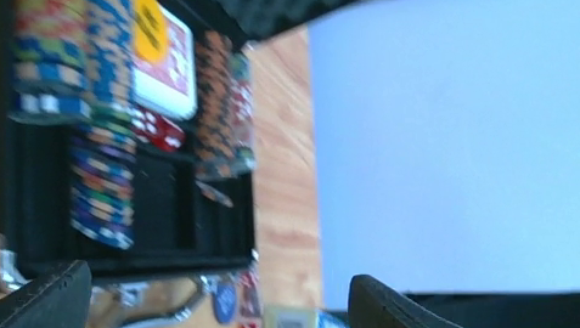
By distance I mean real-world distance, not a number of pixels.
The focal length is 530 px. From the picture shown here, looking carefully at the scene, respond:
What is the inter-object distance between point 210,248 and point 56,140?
18.7 cm

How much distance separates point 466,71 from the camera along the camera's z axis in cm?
92.1

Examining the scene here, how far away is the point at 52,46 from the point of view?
0.235m

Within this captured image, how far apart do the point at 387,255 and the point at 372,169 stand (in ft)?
0.492

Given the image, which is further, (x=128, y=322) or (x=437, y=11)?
(x=437, y=11)

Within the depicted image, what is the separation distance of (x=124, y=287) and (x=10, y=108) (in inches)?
4.63

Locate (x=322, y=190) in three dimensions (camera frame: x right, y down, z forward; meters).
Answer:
(0.055, 0.048, 0.952)

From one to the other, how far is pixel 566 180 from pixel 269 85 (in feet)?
1.594

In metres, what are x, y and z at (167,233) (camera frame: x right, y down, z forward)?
(-0.093, 0.053, 0.384)

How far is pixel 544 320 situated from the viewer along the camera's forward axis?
23.4cm

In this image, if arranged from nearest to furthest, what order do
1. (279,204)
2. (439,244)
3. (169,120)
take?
(169,120) < (279,204) < (439,244)

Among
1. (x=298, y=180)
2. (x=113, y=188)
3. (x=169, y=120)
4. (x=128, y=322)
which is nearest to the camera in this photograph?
(x=113, y=188)

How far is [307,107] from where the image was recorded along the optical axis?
87.3cm

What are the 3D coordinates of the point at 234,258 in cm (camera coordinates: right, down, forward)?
(-4.7, 7.8, 42.8)

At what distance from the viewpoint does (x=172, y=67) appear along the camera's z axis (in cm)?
37.3

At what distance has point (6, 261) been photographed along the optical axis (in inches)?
8.03

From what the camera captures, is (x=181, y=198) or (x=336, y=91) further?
(x=336, y=91)

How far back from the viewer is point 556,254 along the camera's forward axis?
836 mm

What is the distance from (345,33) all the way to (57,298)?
3.076ft

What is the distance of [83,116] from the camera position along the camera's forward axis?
24.8 cm

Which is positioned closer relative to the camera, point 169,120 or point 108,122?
point 108,122

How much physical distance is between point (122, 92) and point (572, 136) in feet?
2.533

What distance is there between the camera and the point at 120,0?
0.291 m
